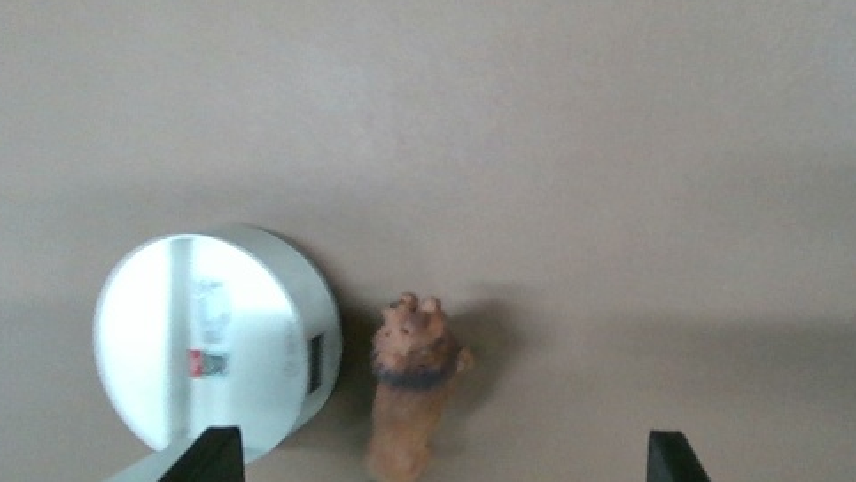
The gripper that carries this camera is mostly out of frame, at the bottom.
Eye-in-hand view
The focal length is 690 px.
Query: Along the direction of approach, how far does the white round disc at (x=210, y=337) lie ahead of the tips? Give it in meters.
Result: approximately 0.176 m
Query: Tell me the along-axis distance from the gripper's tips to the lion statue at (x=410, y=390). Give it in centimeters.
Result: approximately 11.1 cm
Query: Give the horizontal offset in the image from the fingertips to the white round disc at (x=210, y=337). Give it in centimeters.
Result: left: 12.9 cm
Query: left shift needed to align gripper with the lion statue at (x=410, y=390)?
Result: yes
